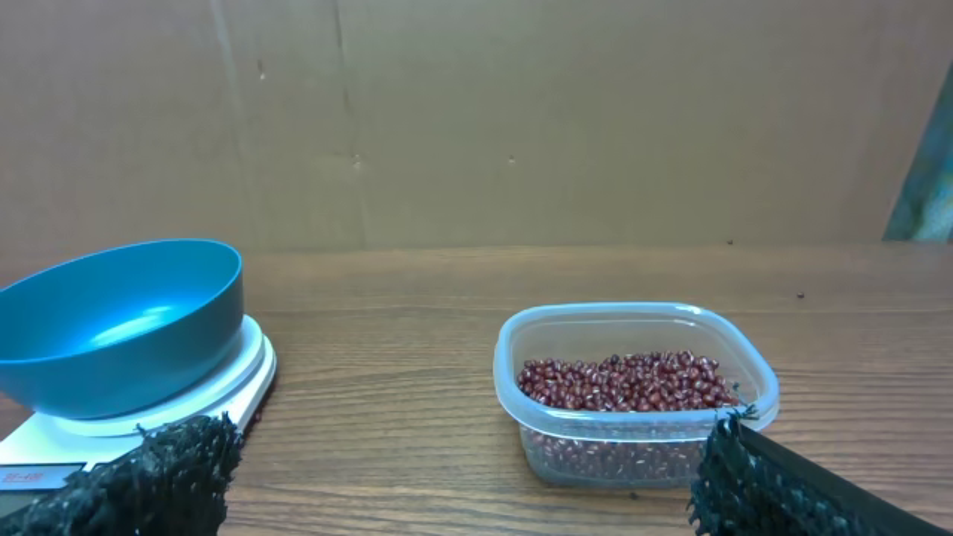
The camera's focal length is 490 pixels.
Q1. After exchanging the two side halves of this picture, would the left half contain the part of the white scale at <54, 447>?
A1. No

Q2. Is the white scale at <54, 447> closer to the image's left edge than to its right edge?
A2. Yes

